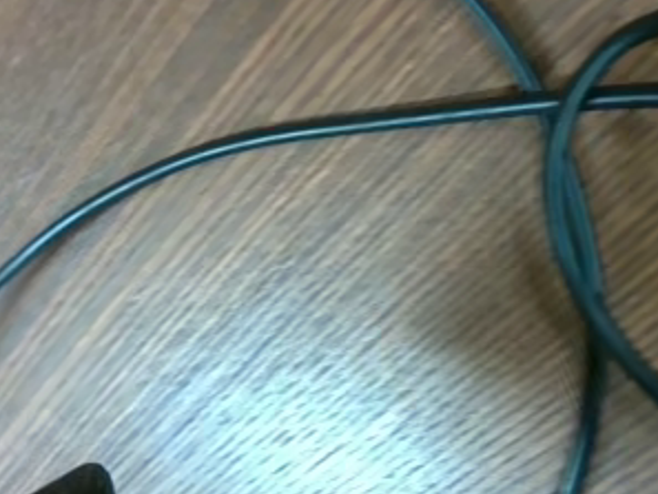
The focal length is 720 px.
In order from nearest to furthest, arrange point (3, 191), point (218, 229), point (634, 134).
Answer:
point (634, 134) → point (218, 229) → point (3, 191)

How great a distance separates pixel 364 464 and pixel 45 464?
0.09 meters

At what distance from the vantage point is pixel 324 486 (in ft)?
0.46

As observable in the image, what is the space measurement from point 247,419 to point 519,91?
85 mm

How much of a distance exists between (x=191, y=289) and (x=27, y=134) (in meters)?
0.06

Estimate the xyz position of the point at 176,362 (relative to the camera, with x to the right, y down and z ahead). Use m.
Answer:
(-0.032, 0.025, 0.158)

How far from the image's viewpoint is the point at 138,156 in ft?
0.52

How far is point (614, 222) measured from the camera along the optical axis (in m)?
0.11

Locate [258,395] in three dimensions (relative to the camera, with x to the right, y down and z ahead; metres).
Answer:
(-0.014, 0.030, 0.147)

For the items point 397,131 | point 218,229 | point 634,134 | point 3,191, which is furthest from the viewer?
point 3,191

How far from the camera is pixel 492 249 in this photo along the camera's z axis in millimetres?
118

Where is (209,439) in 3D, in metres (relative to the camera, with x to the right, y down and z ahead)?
(-0.025, 0.041, 0.155)

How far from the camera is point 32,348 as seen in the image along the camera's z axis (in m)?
0.18

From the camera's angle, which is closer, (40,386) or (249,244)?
(249,244)

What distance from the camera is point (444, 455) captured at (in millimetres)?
127

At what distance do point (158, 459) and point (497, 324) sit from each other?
8.6cm

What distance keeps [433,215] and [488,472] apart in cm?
4.6

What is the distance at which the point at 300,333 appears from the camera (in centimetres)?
14.0

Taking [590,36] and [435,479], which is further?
[435,479]

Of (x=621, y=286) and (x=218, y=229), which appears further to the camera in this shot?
(x=218, y=229)

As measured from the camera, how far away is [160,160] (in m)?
0.15

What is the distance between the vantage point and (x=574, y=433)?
114 mm
